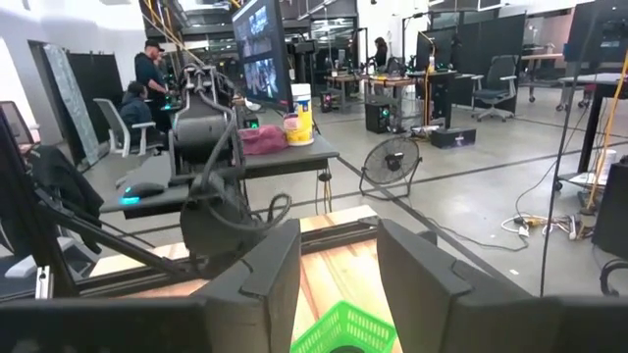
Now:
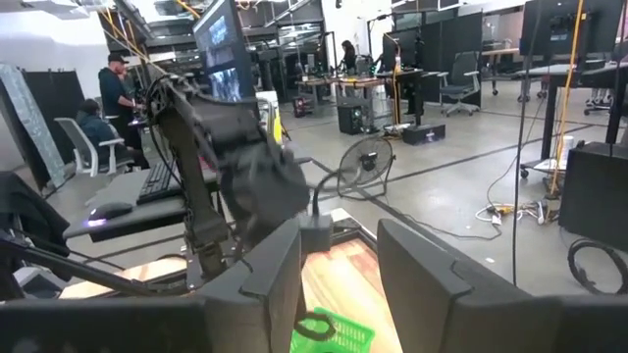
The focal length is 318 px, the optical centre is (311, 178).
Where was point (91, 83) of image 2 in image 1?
[128, 67]
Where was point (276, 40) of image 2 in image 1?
[308, 34]
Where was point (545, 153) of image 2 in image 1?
[582, 166]
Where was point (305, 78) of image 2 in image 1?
[335, 74]
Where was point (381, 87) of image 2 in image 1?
[411, 87]
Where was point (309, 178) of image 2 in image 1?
[334, 174]
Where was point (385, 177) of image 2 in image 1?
[409, 179]
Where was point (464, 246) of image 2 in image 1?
[487, 255]
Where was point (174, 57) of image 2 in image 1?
[207, 46]
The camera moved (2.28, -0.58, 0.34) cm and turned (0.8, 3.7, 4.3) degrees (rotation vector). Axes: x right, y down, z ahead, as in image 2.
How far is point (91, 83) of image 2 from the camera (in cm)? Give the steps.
Same point in image 1: (128, 67)
Lens distortion: small
Corrected for the turn = (128, 67) rotated by (-0.8, -3.7, -4.3) degrees = (92, 83)
Disparity in x = 92 - 91 = 1 px, too small to triangulate
Estimated depth ~ 483.4 cm
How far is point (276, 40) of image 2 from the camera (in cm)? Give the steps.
Same point in image 1: (308, 34)
Lens distortion: small
Corrected for the turn = (308, 34) rotated by (-0.8, -3.7, -4.3) degrees = (277, 40)
Disparity in x = 277 - 276 = 1 px, too small to triangulate
Estimated depth ~ 551.9 cm
